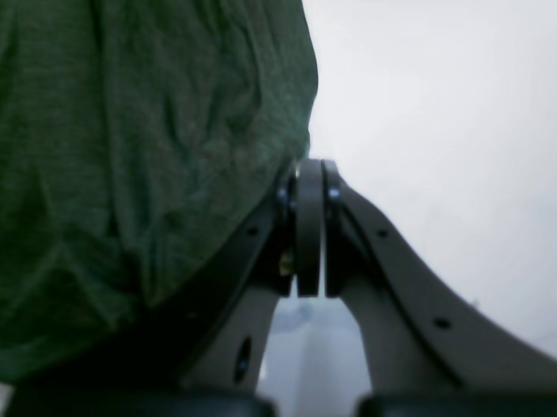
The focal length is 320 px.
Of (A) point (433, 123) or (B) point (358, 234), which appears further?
(A) point (433, 123)

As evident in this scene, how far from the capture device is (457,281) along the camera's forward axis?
0.17 meters

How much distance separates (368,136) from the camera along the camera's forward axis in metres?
0.16

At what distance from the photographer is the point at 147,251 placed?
0.16 metres

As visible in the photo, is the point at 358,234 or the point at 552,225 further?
the point at 552,225

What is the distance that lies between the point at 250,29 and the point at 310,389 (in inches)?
7.84

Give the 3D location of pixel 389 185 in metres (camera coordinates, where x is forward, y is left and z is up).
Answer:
(0.164, -0.059, 0.013)

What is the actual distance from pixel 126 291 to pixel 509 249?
0.21 m

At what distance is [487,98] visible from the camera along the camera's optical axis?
0.15 meters

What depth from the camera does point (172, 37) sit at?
14.4 centimetres

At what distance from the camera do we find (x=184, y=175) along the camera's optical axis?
154mm

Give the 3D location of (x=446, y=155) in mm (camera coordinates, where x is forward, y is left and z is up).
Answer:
(160, -89, 28)

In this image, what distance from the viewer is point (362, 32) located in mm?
149

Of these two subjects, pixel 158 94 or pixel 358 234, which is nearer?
pixel 358 234

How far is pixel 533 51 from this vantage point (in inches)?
5.80

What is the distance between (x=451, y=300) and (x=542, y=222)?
161 mm

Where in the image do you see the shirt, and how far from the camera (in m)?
(118, 144), 0.154 m
